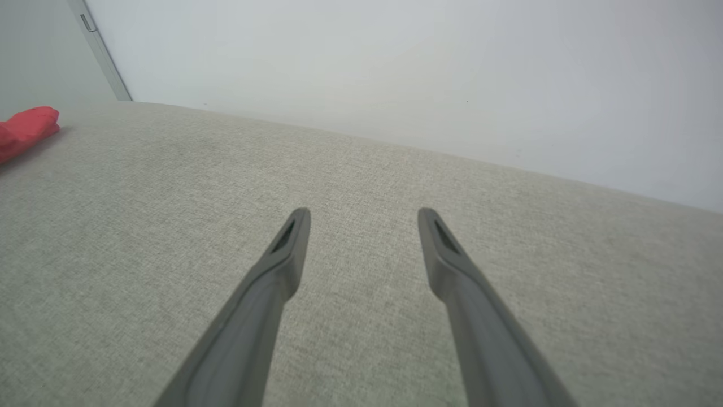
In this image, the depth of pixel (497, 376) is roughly 5 centimeters.
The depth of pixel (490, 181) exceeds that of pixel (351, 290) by 10 centimeters.
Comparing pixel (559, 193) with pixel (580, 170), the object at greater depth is pixel (580, 170).
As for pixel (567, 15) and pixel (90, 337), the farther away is pixel (567, 15).
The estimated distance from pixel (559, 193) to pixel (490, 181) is 6 centimeters.
